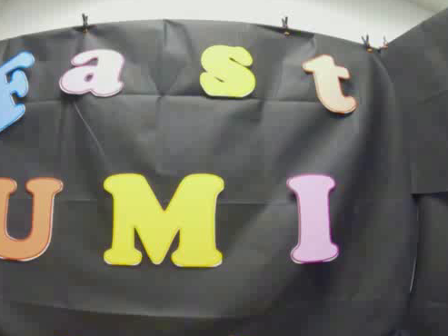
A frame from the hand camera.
> What depth does the camera see the point at (375, 102) at?
[A] 306 mm [B] 1018 mm [C] 558 mm
B
> Give me the depth of the point at (194, 107).
[A] 501 mm [B] 269 mm [C] 931 mm
C
> the point at (126, 22) further than 2200 mm from cam
[A] Yes [B] No
B
> Depth estimate for the point at (106, 291), please.
[A] 726 mm [B] 347 mm
A
> Looking at this photo, what's the depth of the point at (222, 5)?
[A] 595 mm [B] 1125 mm [C] 315 mm [D] 167 mm
B
> What's the camera depth reading for the point at (280, 119)?
[A] 204 mm [B] 961 mm [C] 2088 mm [D] 443 mm
B
> Work out how far the point at (93, 190) is from the camera's viewpoint.
[A] 821 mm [B] 6792 mm [C] 3358 mm [D] 1661 mm
A
